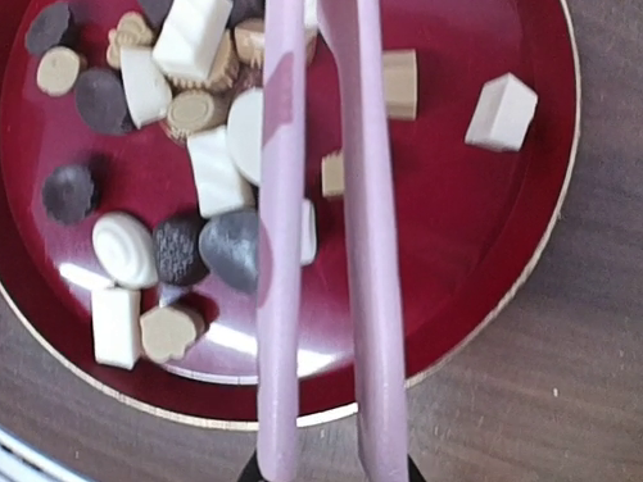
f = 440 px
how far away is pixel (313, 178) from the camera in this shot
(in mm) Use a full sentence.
The distance between the lens and pixel (313, 178) is 183mm.
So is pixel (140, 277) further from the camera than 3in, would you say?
Yes.
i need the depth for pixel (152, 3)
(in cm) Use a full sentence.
Relative to the camera, pixel (152, 3) sits at a depth of 15.4cm.
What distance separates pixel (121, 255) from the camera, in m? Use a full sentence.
Pixel (121, 255) lies at roughly 0.179m from the camera.
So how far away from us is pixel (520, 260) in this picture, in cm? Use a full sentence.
The distance between the lens and pixel (520, 260) is 15.7cm.
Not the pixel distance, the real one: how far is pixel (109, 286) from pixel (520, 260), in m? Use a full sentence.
Measured in 3D, the distance from pixel (109, 286) to pixel (520, 260) is 0.185m.
